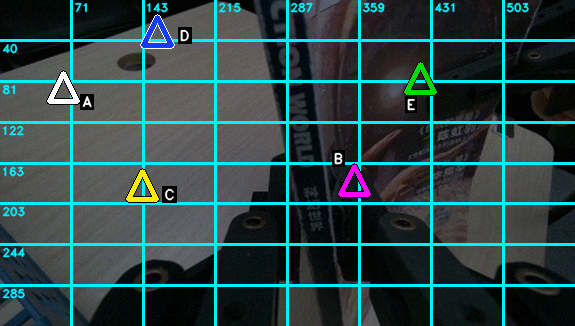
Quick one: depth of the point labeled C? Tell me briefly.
Somewhere near 275 millimeters.
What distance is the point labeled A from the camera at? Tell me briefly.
Close to 357 millimeters.
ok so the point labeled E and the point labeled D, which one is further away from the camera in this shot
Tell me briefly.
the point labeled D
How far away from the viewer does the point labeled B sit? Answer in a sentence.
I'd say 89 millimeters.
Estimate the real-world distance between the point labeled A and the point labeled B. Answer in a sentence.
That's roughly 410 millimeters.
